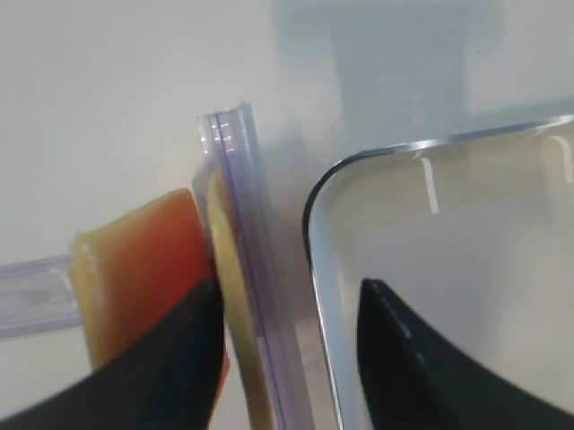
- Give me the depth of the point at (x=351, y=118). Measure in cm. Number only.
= 18.0
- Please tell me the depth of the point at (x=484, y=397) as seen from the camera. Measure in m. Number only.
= 0.066
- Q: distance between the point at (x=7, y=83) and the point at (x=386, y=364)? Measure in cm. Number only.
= 18.3
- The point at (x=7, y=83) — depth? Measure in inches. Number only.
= 7.2
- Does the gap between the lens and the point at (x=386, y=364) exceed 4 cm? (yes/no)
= Yes
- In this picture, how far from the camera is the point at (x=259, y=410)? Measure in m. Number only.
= 0.113
